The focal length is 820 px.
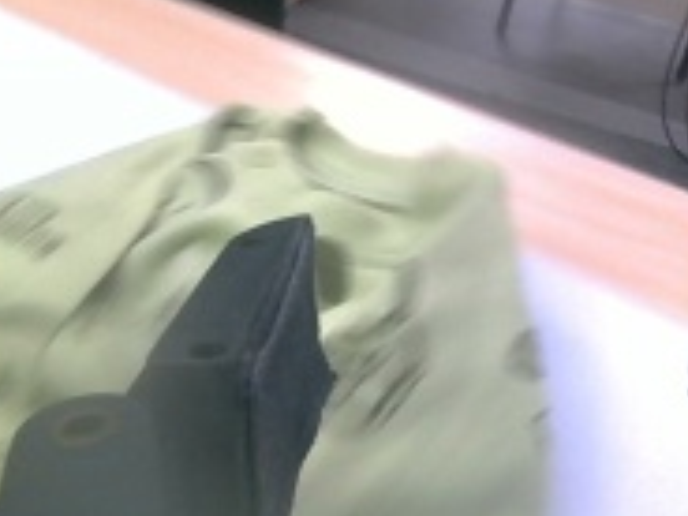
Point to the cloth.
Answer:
[110,342]

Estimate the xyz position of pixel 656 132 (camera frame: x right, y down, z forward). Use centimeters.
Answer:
(58.9, -23.5, 146.8)

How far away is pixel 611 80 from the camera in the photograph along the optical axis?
1.600 meters

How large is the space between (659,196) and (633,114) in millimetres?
1256

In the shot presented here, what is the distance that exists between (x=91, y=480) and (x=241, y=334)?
0.059 ft

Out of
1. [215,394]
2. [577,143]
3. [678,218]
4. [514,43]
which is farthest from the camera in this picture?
[514,43]

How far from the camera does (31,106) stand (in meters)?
0.392

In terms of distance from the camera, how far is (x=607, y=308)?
0.282 meters

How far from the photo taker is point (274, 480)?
0.079m

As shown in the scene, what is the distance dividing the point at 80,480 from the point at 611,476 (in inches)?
7.93

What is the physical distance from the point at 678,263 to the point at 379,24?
158.1 cm

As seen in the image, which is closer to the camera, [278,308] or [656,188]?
[278,308]

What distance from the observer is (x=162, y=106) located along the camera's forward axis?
38.9 cm

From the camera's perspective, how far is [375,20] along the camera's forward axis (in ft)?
5.992

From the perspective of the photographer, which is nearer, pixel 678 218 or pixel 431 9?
pixel 678 218

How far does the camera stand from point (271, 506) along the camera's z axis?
0.078 metres

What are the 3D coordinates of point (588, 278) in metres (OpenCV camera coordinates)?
(0.101, 0.009, 0.325)

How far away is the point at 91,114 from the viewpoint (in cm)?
38.7
